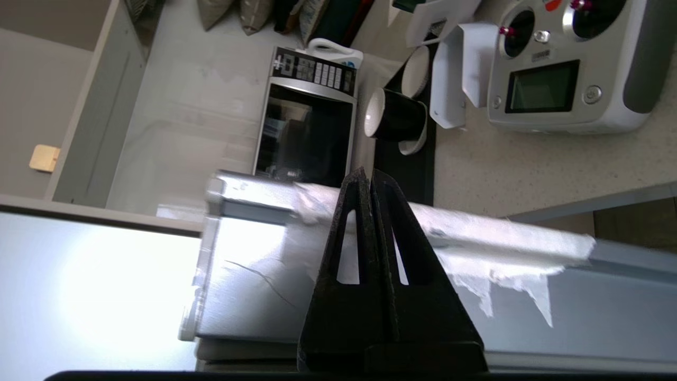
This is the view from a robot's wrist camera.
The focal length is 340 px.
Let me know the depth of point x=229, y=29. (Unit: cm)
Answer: 133.9
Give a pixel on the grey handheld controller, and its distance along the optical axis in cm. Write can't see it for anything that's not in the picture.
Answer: x=560, y=69, 30.4 centimeters
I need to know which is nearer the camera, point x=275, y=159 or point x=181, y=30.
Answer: point x=275, y=159
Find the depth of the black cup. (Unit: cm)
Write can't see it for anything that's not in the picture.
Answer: 55.8
